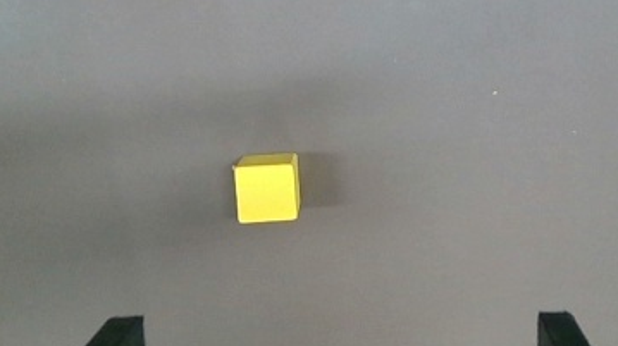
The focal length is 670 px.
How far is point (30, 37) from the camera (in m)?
0.588
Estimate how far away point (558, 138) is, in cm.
60.4
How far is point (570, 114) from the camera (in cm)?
60.1
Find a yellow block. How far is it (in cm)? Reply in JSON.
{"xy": [269, 197], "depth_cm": 56.5}
